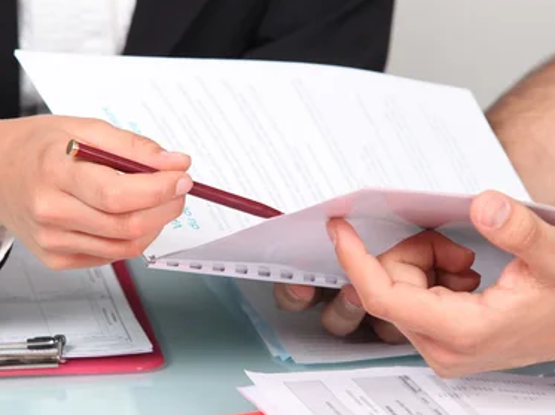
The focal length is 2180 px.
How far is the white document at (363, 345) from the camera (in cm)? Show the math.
Endpoints: (250, 321), (511, 257)
Actual span ≈ 15.9 cm
Span in pixels = sqrt((511 - 250)^2 + (321 - 257)^2) = 269 px
Distance = focal length * actual span / span in pixels = 2180 * 15.9 / 269 = 128.9 cm
